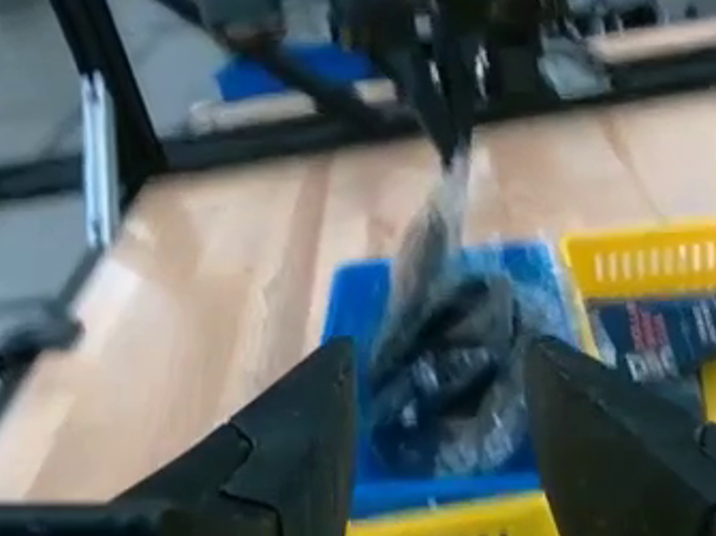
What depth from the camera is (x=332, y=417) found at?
79 millimetres

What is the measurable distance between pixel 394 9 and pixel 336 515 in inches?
9.30

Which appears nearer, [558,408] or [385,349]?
[558,408]

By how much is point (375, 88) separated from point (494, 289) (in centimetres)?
46.2

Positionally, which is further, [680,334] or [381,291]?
[381,291]

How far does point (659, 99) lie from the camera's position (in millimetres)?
602

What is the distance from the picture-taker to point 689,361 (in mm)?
317

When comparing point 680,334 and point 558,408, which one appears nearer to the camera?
point 558,408

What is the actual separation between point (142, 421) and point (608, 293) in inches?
10.50

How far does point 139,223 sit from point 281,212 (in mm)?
130

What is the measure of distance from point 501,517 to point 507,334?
7.9 cm

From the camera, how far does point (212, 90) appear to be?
10.343 ft

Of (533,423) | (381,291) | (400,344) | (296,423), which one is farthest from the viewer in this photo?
(381,291)

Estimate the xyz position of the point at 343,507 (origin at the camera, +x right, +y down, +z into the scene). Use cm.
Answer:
(-0.2, 3.0, 8.9)

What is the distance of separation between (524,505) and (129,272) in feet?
1.272

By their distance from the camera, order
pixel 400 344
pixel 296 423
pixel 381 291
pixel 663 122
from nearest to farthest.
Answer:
pixel 296 423, pixel 400 344, pixel 381 291, pixel 663 122

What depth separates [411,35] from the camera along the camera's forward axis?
0.286 metres

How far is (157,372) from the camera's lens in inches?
16.85

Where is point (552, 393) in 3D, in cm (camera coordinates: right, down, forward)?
(2.6, 1.7, 9.2)

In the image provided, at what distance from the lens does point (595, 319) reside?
1.039ft

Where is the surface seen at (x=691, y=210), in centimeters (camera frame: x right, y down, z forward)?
(22.4, -3.9, 45.7)

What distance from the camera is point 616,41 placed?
2.336 ft

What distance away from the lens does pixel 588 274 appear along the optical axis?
36.2cm
